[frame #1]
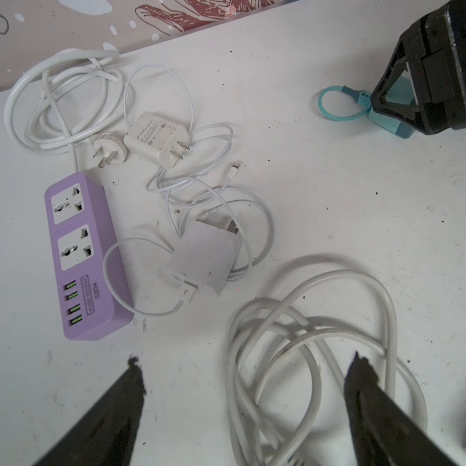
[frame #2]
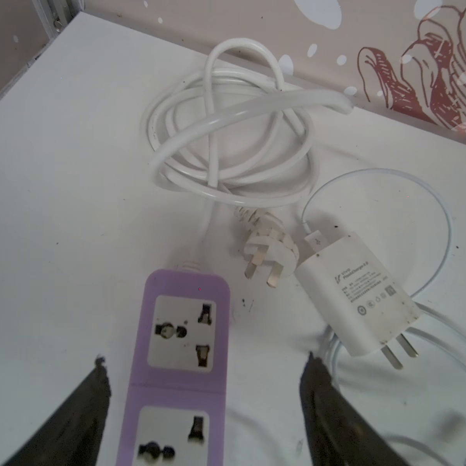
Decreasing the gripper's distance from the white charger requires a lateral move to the right.
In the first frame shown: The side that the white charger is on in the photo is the left.
